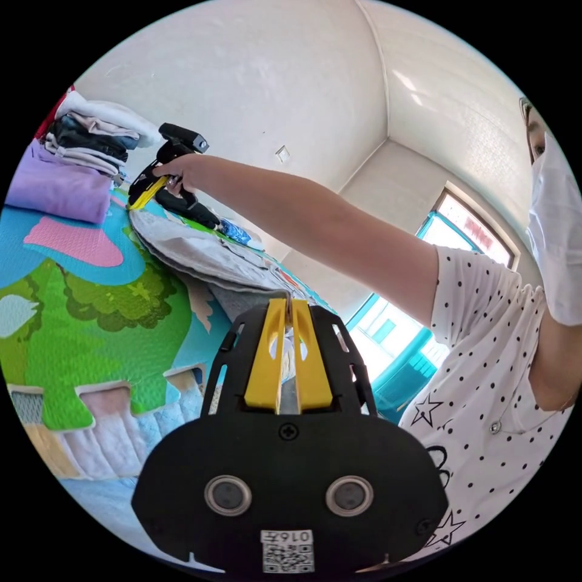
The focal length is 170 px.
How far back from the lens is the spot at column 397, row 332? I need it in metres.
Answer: 1.916 metres.
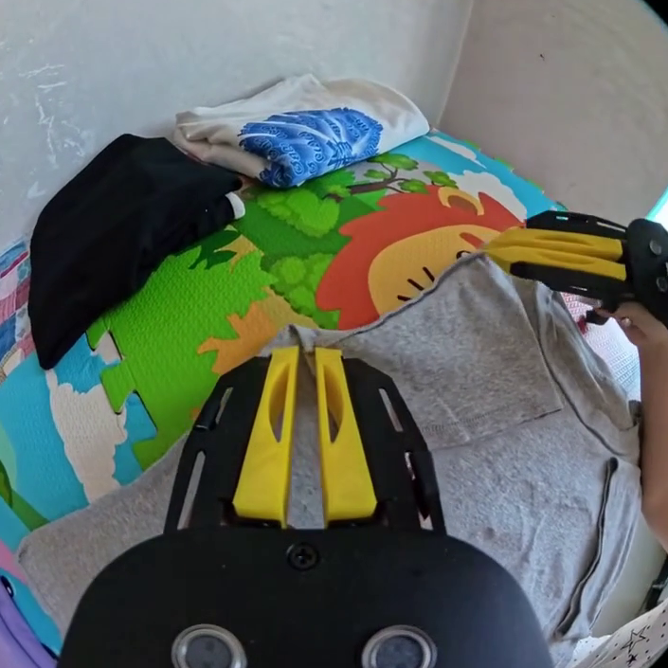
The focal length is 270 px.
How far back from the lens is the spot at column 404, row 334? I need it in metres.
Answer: 0.227 metres.
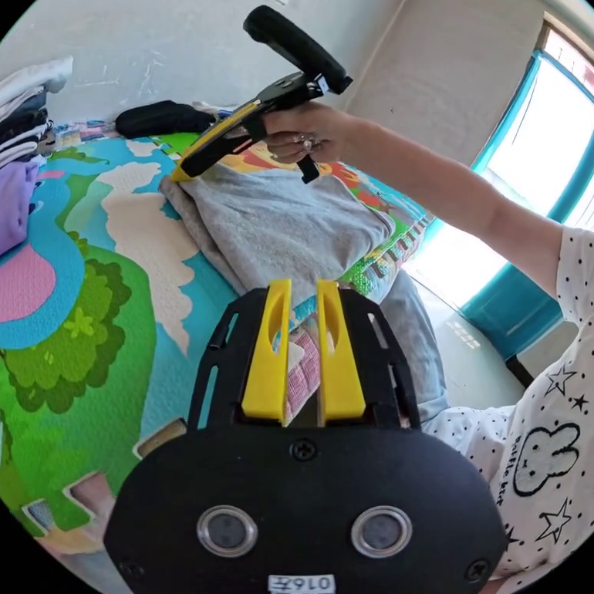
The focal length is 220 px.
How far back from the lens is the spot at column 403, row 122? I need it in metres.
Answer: 1.197 metres.
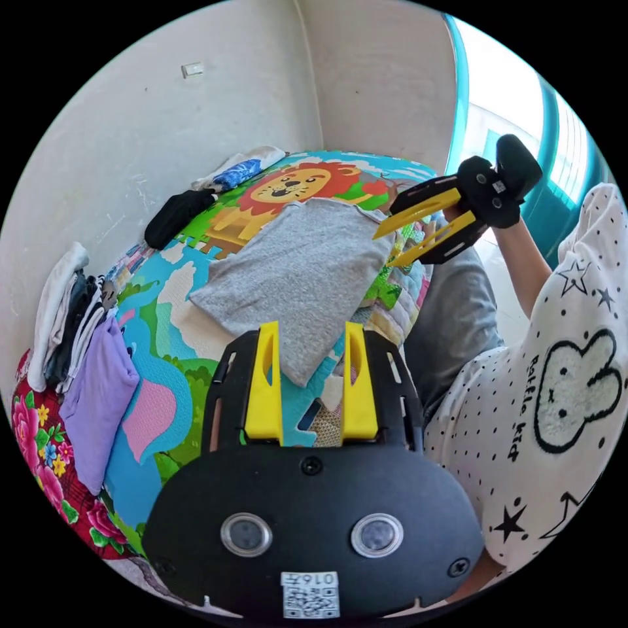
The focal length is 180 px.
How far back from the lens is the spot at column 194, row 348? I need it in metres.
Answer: 0.260 metres.
